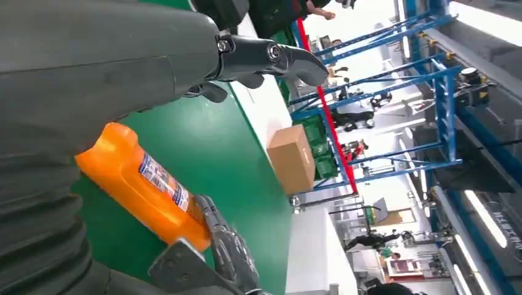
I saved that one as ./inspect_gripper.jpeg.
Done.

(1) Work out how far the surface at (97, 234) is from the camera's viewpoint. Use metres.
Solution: 0.326
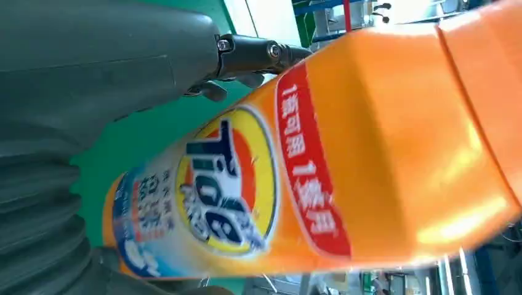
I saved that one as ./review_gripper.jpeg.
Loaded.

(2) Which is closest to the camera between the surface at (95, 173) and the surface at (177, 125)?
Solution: surface at (95, 173)
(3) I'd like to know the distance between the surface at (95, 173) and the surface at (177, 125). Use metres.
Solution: 0.195
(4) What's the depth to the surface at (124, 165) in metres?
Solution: 0.428
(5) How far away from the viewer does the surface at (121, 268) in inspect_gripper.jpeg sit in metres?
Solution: 0.345
